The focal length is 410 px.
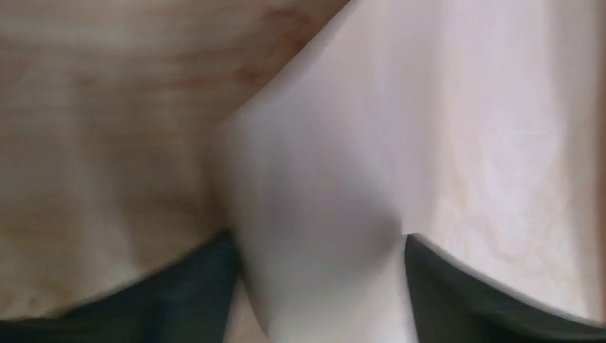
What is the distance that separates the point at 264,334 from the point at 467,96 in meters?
0.123

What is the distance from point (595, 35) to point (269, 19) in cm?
13.3

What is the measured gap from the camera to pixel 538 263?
0.624 feet

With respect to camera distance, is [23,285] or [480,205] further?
[480,205]

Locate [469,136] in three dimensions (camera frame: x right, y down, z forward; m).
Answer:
(0.066, -0.014, 0.161)

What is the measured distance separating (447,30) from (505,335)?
115 mm

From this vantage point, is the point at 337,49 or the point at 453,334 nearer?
the point at 453,334

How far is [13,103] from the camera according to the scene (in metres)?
0.125

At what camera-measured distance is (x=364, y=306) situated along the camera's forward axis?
169 millimetres

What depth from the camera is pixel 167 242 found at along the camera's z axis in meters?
0.147

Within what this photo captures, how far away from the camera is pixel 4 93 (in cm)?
12.3

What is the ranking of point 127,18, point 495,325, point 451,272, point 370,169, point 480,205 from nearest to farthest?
point 495,325, point 451,272, point 127,18, point 370,169, point 480,205

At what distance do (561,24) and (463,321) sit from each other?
0.466 ft

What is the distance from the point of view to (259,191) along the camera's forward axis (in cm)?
14.5

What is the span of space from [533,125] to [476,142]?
0.028m

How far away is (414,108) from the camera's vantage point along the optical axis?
0.150 metres

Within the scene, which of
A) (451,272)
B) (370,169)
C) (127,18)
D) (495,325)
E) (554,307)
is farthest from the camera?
(554,307)

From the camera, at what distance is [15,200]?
13.2 centimetres

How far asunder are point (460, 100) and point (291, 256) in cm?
8.7

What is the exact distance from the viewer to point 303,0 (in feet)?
0.443

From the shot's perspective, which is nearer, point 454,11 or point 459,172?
point 454,11

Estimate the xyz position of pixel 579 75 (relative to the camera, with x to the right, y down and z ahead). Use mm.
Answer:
(115, -40, 167)

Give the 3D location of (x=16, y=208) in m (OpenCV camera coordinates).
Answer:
(-0.090, 0.012, 0.132)
